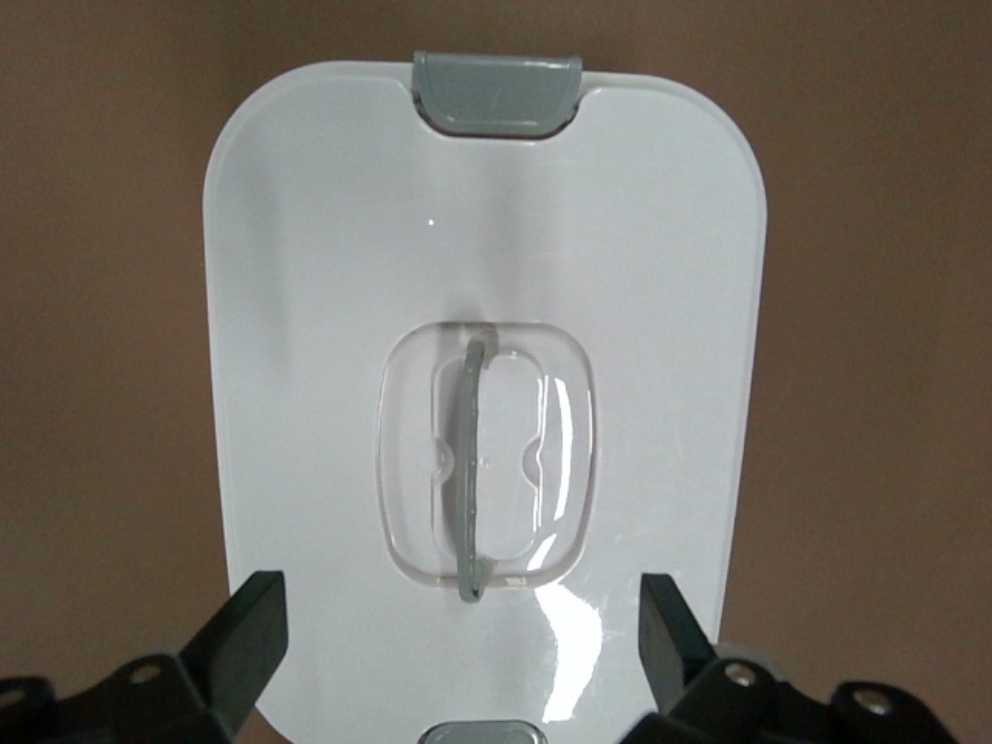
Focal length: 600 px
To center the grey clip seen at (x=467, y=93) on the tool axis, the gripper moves 0.3 cm left and 16.4 cm up.
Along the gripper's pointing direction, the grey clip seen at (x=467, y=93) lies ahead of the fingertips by 7.7 cm.
